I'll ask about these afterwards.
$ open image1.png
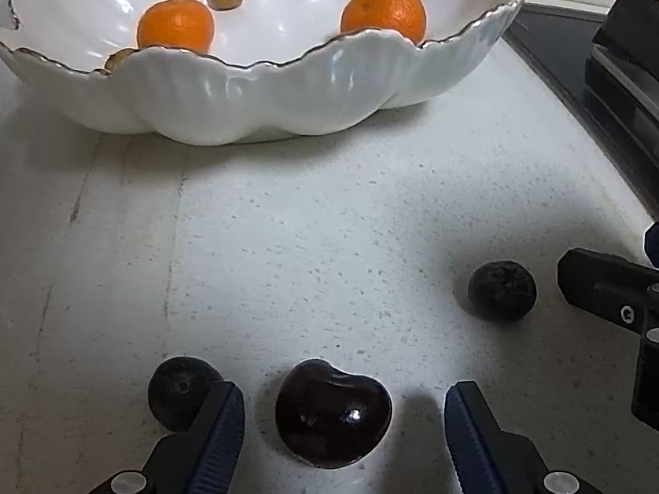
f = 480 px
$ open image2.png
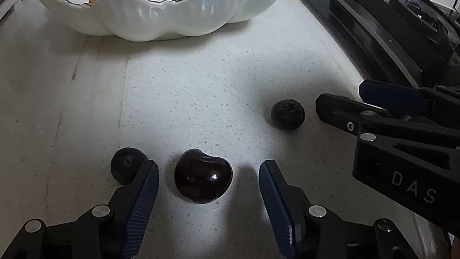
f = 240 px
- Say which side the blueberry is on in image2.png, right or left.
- left
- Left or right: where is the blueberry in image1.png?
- left
